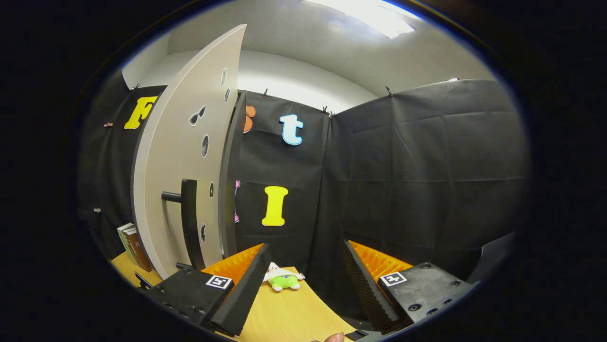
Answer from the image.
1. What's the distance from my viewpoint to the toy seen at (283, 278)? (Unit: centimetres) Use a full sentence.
Looking through the camera, the toy seen at (283, 278) is about 56.2 cm away.
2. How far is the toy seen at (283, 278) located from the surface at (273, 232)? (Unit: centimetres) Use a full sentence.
The distance separating the toy seen at (283, 278) and the surface at (273, 232) is roughly 49.5 cm.
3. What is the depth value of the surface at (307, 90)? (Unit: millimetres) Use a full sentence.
From where the picture was taken, the surface at (307, 90) is about 1308 mm away.
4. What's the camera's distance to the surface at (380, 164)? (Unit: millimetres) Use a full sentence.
The distance between the lens and the surface at (380, 164) is 799 mm.
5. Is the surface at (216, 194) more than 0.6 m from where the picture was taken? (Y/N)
N.
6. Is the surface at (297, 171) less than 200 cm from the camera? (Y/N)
Y.
